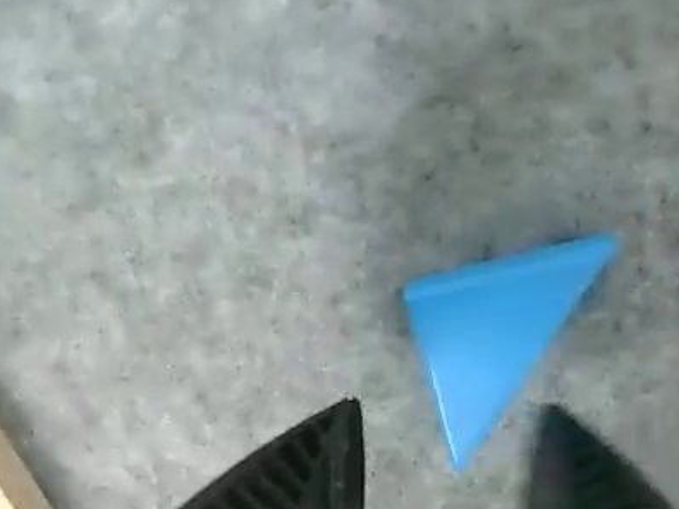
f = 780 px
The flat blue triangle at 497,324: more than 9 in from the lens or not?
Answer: No
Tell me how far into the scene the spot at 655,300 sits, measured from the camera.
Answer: About 4.9 in.
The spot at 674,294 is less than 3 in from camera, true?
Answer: No
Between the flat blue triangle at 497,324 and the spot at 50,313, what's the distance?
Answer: Approximately 3.1 in.
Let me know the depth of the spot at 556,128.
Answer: Approximately 4.7 in.
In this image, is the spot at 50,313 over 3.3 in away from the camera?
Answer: Yes
